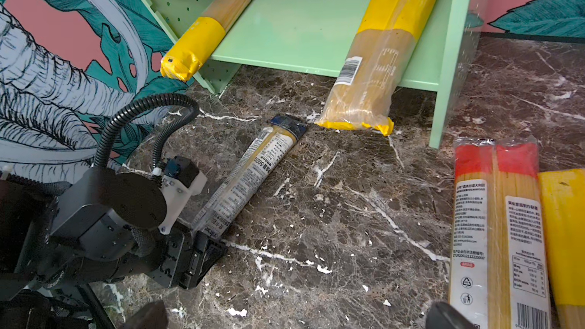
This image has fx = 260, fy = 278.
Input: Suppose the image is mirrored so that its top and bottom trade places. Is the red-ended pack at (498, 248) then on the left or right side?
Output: right
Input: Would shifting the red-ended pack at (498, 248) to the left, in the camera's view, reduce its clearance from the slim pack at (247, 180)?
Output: yes
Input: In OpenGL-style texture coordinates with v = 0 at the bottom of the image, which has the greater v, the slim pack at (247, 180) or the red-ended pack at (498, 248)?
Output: the slim pack
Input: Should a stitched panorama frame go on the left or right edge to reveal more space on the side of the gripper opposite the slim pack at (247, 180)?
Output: right
